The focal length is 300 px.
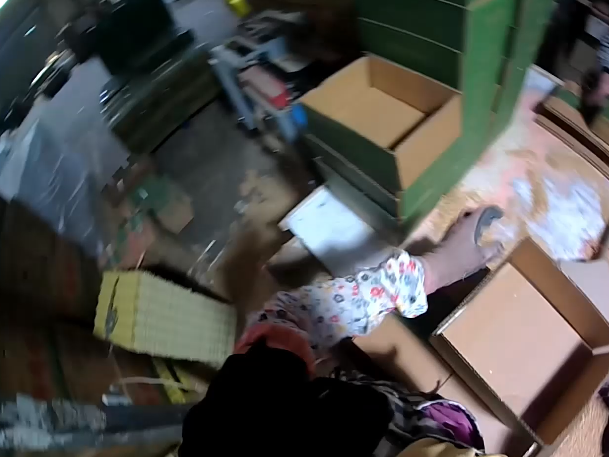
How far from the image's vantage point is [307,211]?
2.705 feet

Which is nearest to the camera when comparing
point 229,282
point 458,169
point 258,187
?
point 458,169

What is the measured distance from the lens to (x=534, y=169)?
703 mm

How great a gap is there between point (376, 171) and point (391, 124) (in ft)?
0.629

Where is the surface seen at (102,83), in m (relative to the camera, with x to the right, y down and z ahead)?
(-1.924, -1.297, 2.085)

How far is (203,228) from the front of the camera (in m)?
1.777

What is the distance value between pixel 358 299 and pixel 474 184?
59.9 cm

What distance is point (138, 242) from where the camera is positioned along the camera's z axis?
1.285 metres

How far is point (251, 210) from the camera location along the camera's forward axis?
1.730m

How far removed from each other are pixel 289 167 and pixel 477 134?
1116mm

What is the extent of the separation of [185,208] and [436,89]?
1594 millimetres

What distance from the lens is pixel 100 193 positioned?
6.322 ft

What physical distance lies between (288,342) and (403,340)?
12.74 inches

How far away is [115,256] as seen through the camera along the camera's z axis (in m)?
1.247

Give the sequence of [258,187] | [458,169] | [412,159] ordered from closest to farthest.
[412,159], [458,169], [258,187]

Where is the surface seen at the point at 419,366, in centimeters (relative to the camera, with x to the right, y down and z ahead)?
(20.3, 25.7, 48.5)

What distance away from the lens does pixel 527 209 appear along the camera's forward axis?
0.660m

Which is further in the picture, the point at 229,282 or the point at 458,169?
the point at 229,282

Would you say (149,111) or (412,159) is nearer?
(412,159)

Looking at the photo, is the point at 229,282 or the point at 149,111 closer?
the point at 229,282

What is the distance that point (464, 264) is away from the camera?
323 millimetres

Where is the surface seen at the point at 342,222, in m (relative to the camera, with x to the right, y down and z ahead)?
(0.095, -0.015, 0.763)

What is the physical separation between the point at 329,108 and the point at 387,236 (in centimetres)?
31.7
